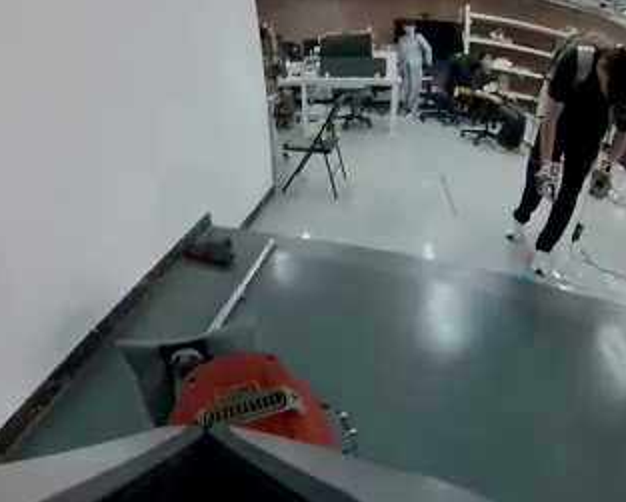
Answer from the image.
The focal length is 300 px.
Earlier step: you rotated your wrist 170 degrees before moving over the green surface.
Query: Which lies at a shorter distance from the camera: the point seen at 247,383 or the spot at pixel 211,75?
Result: point seen at 247,383
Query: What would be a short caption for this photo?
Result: Gripper view of a workspace with people and desks
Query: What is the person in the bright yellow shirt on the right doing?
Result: The shirt is black, not yellow; they're looking down.
Query: What's the spatial distance between the spot at pixel 211,177 and the point seen at 247,383 (m)? Just the number.
Result: 1.38
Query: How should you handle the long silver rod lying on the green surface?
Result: Grip it near its middle so it stays balanced, and keep its ends clear of the wall and people.
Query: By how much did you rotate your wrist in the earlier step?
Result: 170 degrees
